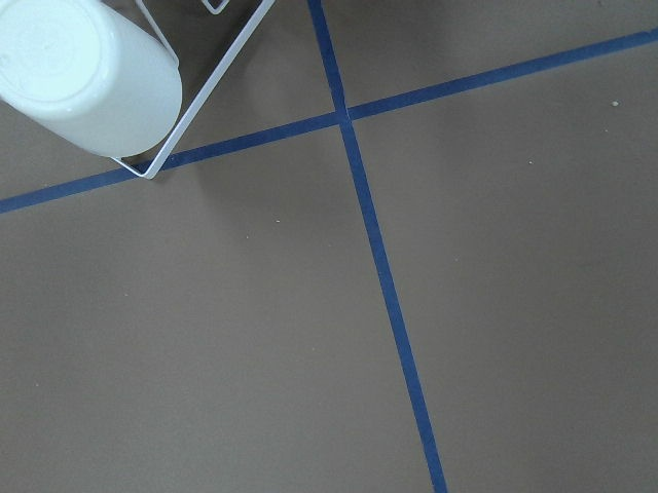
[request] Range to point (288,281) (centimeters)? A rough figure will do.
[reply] 36 cm.
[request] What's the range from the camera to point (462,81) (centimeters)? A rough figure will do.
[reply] 36 cm.
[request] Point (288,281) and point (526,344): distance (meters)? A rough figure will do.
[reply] 0.19 m.
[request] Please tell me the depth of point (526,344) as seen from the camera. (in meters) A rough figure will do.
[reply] 0.36 m.
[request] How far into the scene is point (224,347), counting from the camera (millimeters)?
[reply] 363 mm.
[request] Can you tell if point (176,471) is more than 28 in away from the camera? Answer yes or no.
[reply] No.
